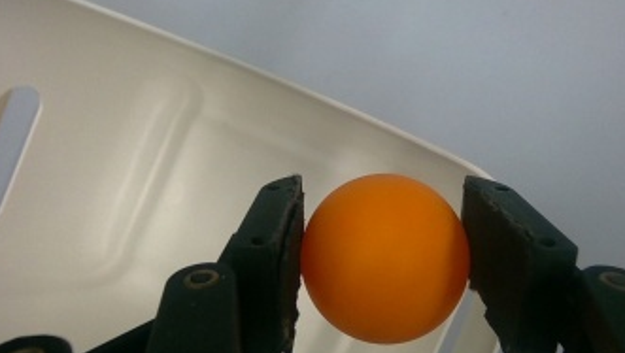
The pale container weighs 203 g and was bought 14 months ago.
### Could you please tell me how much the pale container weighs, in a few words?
203 g

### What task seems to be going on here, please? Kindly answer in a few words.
Picking up or placing a ball

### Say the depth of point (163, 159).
32.5 cm

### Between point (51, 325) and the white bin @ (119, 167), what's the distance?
11.6 cm

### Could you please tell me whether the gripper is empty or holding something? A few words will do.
Holding something

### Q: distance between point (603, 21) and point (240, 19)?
26.0 cm

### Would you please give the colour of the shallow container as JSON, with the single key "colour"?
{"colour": "off-white"}

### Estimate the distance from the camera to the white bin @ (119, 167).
32.1 cm

